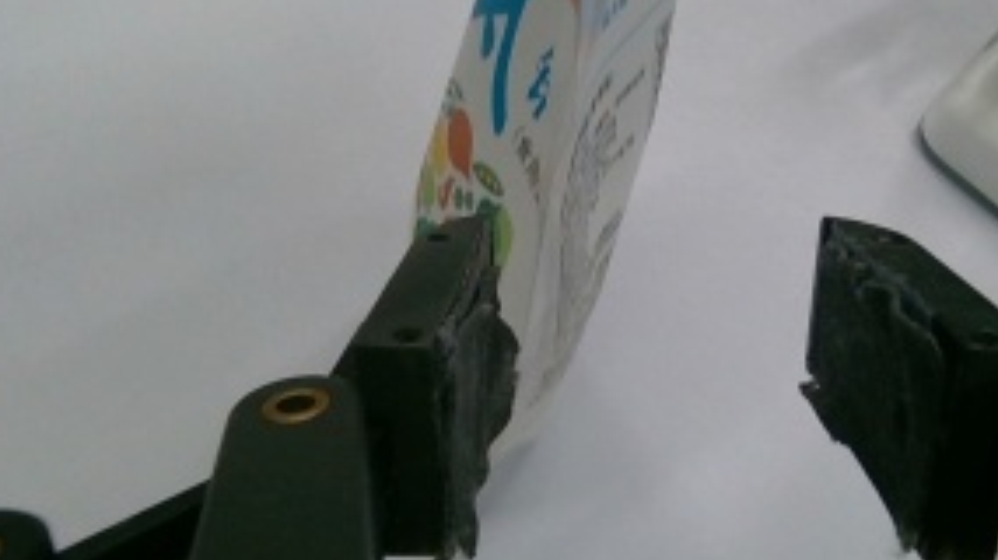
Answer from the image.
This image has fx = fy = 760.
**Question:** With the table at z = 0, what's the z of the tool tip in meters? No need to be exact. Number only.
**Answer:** 0.11

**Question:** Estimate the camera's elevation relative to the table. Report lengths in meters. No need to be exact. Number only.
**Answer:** 0.20

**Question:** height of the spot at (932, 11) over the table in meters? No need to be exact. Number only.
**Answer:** 0.00

